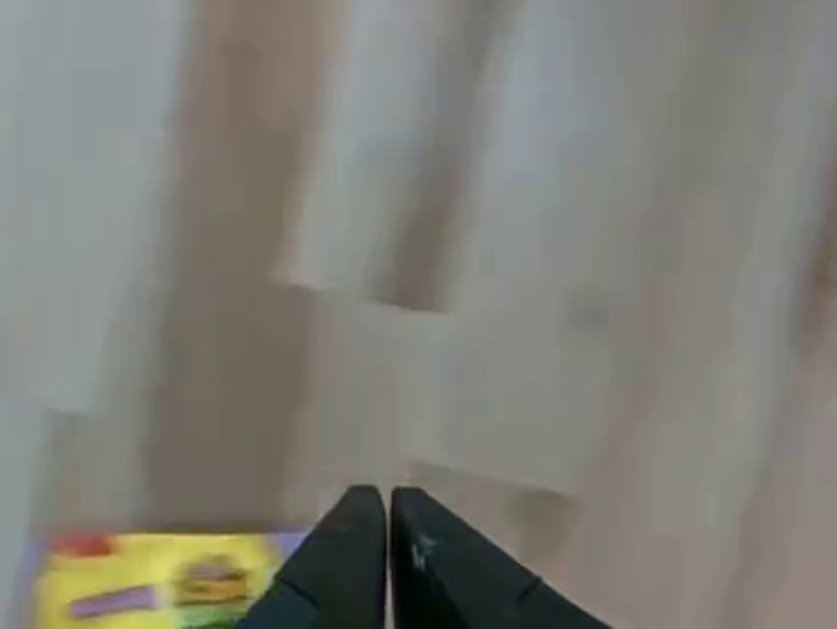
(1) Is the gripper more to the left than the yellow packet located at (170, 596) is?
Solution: No.
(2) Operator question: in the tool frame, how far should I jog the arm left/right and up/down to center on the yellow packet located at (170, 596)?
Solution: Left: 52 millimeters, then down: 64 millimeters.
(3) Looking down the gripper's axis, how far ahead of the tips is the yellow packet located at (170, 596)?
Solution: Around 72 millimeters.
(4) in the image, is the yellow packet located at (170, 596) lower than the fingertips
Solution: Yes.
